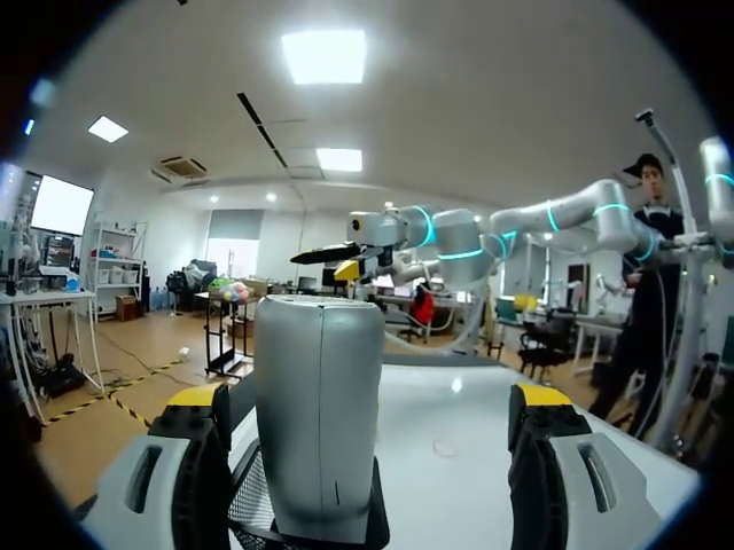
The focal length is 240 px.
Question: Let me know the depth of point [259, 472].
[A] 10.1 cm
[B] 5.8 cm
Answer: A

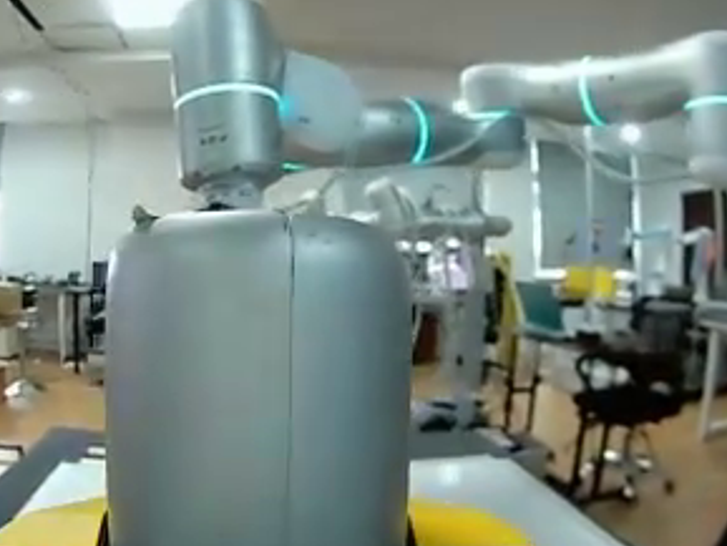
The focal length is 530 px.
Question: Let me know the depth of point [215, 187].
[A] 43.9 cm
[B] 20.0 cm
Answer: A

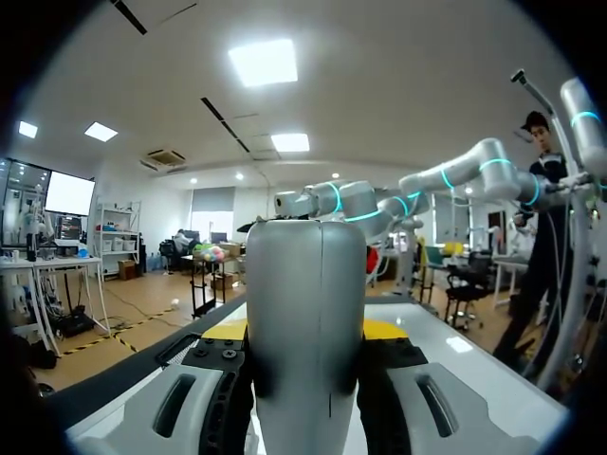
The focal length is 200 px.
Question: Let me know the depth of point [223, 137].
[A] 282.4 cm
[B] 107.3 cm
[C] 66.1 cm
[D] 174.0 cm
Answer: A

